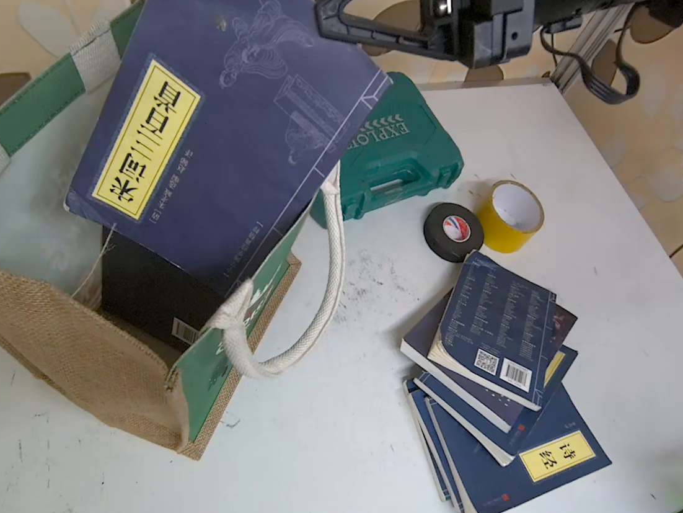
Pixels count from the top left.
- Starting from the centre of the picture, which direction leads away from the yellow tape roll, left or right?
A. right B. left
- B.
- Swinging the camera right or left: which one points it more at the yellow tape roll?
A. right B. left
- A.
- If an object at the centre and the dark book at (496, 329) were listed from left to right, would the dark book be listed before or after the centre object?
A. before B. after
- B.
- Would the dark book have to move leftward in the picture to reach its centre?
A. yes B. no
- A.
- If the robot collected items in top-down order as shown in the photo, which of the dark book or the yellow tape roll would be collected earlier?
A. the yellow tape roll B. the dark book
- A.
